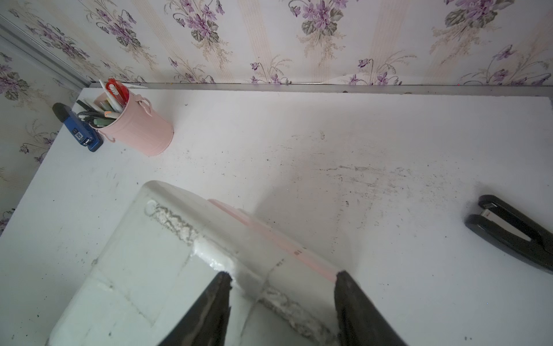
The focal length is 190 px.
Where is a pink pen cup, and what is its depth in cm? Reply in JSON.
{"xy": [140, 129], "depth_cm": 38.7}
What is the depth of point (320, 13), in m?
0.321
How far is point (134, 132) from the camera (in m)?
0.381
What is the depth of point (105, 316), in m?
0.113
